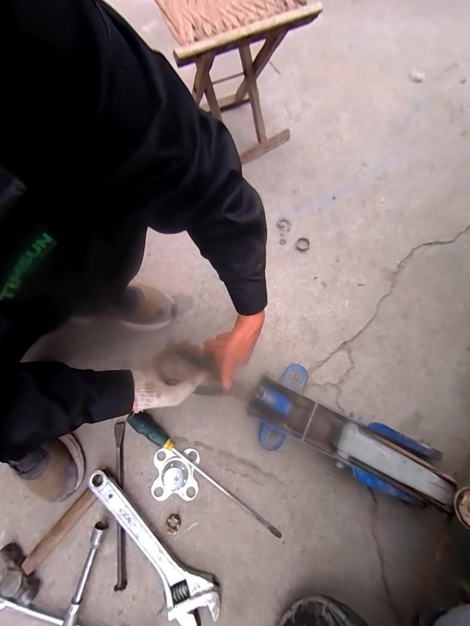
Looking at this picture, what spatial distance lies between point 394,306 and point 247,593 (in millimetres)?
712

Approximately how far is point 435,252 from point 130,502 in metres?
0.98

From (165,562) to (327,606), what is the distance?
0.979 feet

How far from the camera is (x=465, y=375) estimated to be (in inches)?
22.33

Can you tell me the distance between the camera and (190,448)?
52.2cm

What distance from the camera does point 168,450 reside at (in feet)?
1.70

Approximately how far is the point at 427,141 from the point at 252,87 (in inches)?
22.48

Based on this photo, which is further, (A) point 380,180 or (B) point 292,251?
(A) point 380,180

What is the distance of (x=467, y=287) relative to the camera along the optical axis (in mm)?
615

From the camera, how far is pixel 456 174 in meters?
0.73

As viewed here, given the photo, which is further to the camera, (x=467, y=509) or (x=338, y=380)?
(x=338, y=380)

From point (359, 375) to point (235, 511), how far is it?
1.361 feet

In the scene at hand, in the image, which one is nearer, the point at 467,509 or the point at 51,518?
the point at 467,509

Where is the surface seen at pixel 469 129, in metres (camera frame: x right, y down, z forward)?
(0.767, -0.603, 0.765)

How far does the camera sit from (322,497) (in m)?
0.51

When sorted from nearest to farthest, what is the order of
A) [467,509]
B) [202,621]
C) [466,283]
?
[467,509]
[202,621]
[466,283]

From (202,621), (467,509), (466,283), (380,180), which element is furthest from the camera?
(380,180)

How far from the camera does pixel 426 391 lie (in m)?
0.56

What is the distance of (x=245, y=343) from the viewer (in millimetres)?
410

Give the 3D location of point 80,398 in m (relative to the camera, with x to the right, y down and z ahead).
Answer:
(-0.226, 0.125, 0.336)

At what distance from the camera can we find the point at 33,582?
449mm

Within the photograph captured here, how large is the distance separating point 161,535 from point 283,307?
1.844 feet

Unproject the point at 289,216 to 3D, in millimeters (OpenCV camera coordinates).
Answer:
(157, -280, 668)
